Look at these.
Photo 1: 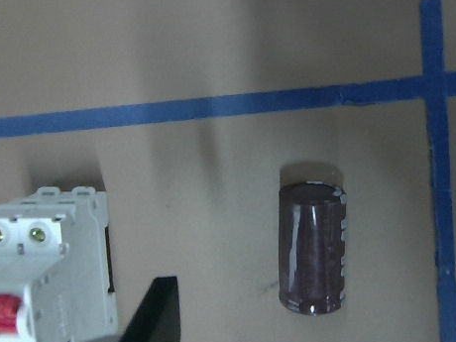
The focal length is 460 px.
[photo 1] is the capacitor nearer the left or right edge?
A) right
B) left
A
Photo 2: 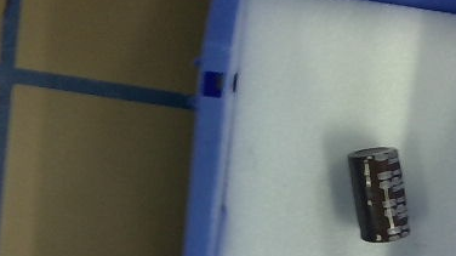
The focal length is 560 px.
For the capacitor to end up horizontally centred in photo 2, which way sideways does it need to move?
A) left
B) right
A
